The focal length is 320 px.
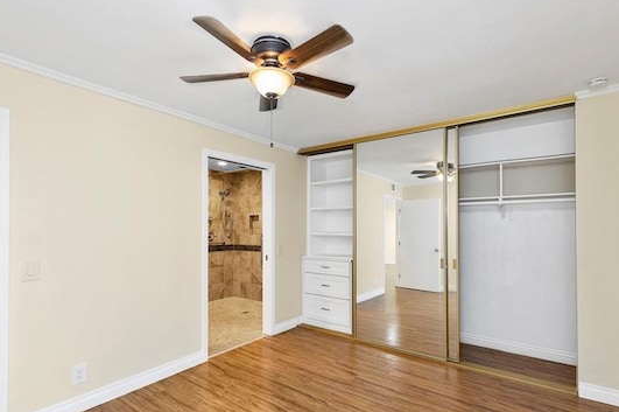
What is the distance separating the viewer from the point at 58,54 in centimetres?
214

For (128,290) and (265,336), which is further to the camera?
(265,336)

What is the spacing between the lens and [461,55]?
7.05 feet

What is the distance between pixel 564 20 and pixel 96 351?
12.6 ft

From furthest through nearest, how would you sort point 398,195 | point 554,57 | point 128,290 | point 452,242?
1. point 398,195
2. point 452,242
3. point 128,290
4. point 554,57

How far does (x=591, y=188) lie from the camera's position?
2677mm

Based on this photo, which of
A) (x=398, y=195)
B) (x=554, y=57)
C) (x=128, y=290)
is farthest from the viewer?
(x=398, y=195)

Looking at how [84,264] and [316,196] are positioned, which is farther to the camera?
[316,196]

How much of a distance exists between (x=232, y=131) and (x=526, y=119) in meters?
3.09

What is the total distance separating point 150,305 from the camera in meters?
2.92

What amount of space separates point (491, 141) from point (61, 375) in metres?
4.54

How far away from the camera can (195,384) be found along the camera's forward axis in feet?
9.28

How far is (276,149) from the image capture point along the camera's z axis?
4.39m

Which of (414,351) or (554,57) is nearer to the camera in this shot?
(554,57)

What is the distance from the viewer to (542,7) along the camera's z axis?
170 centimetres

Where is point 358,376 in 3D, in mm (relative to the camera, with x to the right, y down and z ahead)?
(472, 1649, 3012)

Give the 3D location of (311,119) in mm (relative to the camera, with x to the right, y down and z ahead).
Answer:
(24, -900, 3434)

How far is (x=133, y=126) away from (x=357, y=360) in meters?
3.20

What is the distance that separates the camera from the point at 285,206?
176 inches

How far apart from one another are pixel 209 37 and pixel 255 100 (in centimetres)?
101

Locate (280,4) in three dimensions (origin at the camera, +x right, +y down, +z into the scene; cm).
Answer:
(-15, -100, 166)

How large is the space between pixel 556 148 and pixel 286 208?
3121mm

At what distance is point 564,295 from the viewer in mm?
3266
